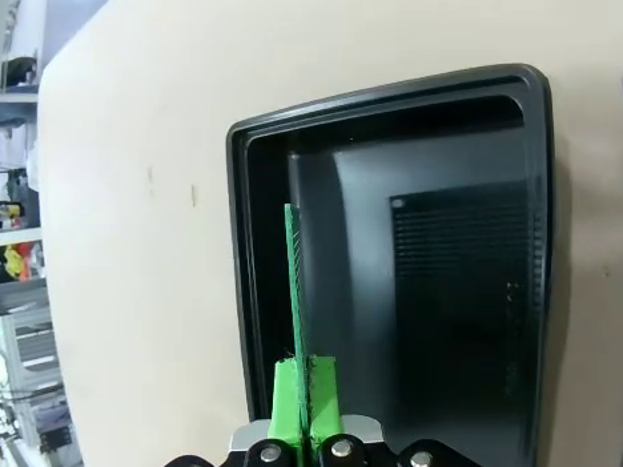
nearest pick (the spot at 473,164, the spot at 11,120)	The spot at 473,164.
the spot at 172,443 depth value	13.8 inches.
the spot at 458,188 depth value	6.7 inches.
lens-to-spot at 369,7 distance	7.5 inches.
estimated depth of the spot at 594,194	5.4 inches.
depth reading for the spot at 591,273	5.5 inches.
